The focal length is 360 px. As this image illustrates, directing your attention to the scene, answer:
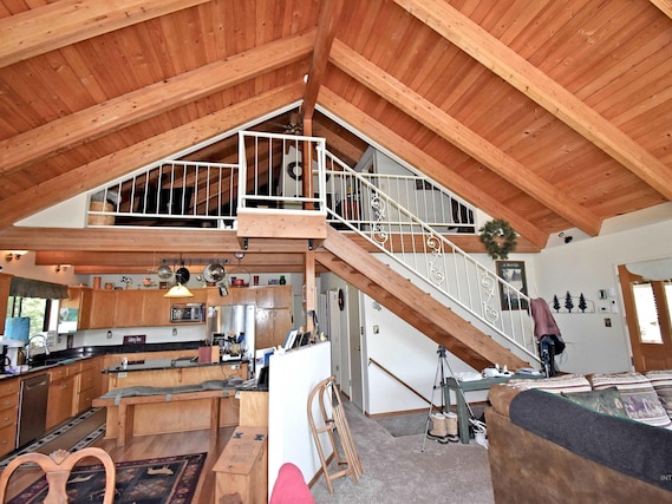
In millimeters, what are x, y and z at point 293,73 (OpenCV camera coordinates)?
(-592, -2501, 5034)

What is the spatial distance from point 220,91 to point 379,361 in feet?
14.2

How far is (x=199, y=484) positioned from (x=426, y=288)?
13.1 feet

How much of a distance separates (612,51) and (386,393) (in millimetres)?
4807

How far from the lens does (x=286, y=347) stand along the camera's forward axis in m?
3.37

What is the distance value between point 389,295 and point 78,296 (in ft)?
18.7

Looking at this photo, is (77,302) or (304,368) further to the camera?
(77,302)

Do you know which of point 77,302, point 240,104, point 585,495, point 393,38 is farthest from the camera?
point 77,302

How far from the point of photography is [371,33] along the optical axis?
13.7ft

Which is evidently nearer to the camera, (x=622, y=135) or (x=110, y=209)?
(x=622, y=135)

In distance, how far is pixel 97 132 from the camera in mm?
3482

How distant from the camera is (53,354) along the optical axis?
6.08 m

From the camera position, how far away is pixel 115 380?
189 inches

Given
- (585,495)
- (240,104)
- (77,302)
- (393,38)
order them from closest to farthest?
1. (585,495)
2. (393,38)
3. (240,104)
4. (77,302)

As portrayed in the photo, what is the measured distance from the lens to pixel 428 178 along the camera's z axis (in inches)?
231

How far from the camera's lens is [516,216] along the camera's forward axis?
19.3 feet

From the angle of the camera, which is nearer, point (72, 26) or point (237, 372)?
point (72, 26)

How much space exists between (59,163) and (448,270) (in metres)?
5.45

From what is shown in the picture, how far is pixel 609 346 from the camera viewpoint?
4.84m

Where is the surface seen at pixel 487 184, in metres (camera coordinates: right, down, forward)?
(2.38, -1.06, 5.60)

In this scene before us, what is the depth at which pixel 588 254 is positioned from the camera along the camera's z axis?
516 cm

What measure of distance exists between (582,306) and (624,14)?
3810 millimetres

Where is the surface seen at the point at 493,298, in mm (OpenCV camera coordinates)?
(2578, 755, 5827)
